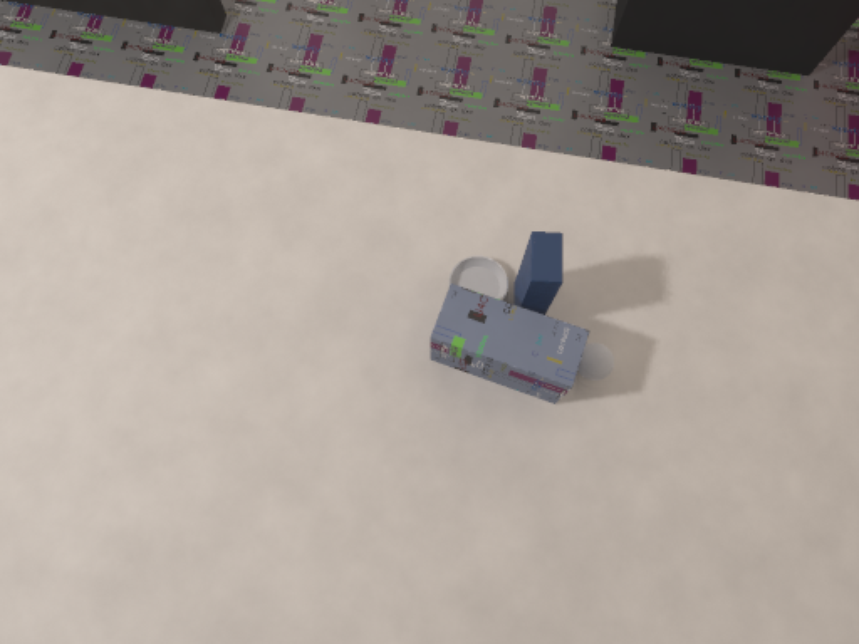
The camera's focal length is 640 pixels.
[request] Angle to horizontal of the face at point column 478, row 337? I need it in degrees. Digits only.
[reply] 0
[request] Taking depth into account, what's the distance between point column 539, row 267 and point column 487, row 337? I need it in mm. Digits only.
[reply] 90
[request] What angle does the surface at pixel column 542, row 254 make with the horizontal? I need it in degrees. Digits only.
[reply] 0
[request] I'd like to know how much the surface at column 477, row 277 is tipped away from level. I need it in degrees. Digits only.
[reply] 0
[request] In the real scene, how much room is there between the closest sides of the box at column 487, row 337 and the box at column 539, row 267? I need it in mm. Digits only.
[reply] 11
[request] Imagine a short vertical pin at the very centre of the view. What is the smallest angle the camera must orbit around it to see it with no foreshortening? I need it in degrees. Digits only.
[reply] 73
